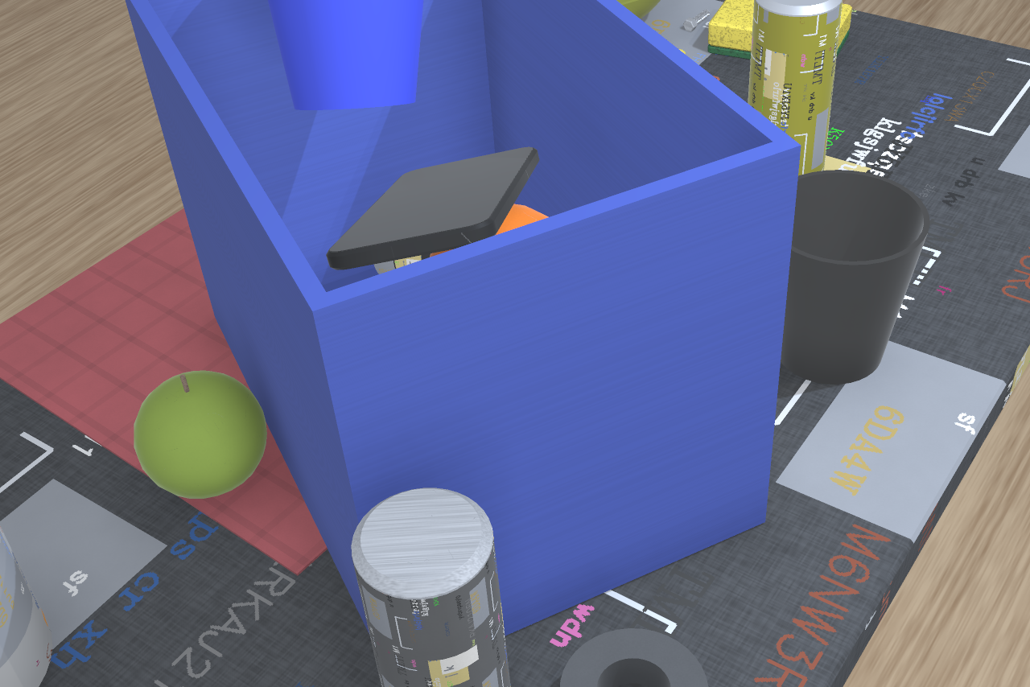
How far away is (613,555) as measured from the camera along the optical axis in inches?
23.66

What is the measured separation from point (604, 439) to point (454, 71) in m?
0.299

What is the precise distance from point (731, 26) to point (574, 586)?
53.9 centimetres

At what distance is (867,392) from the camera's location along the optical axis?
70.8cm

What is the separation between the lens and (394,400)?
0.481m

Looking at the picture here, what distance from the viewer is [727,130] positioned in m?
0.531

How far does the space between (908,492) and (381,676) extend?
0.964 feet

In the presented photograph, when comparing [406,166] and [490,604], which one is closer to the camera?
[490,604]

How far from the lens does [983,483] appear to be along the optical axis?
1518 mm

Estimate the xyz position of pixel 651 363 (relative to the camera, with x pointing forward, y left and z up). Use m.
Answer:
(0.533, -0.057, -0.008)

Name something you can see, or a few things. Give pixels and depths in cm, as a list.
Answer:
- cup [844,294]: 66.1 cm
- bolt [694,21]: 102.9 cm

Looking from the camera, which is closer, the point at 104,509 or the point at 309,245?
the point at 104,509

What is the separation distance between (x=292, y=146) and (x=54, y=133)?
5.563 ft

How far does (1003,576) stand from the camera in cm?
141.4

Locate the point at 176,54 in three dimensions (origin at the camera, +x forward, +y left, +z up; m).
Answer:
(0.588, 0.154, 0.132)

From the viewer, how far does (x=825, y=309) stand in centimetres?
67.2

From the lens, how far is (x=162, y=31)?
60.5 centimetres

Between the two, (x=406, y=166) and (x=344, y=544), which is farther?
(x=406, y=166)
